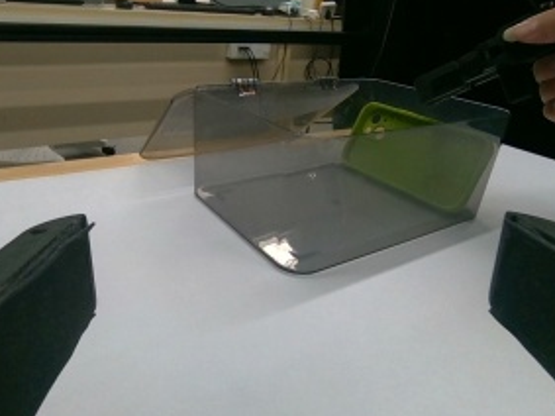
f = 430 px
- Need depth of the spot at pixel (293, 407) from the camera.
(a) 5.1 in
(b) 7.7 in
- (b) 7.7 in
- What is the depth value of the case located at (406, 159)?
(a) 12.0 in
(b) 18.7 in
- (a) 12.0 in
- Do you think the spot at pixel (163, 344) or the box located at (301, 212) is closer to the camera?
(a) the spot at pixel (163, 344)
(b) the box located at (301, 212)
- (a) the spot at pixel (163, 344)
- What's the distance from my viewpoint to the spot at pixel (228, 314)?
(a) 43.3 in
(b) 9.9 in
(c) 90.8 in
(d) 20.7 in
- (b) 9.9 in
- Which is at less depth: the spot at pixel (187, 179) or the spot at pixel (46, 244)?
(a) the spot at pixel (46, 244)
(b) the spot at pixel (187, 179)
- (a) the spot at pixel (46, 244)
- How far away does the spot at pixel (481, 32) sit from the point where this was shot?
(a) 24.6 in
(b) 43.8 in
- (b) 43.8 in
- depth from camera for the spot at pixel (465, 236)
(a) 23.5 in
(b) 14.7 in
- (b) 14.7 in
